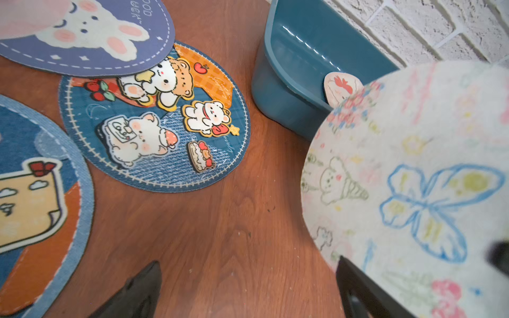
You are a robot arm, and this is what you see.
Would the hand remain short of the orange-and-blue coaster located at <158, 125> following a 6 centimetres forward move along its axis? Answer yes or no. Yes
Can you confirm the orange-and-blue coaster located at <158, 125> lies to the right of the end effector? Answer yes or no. No
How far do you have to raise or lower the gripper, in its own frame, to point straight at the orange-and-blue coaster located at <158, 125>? 3.9 centimetres up
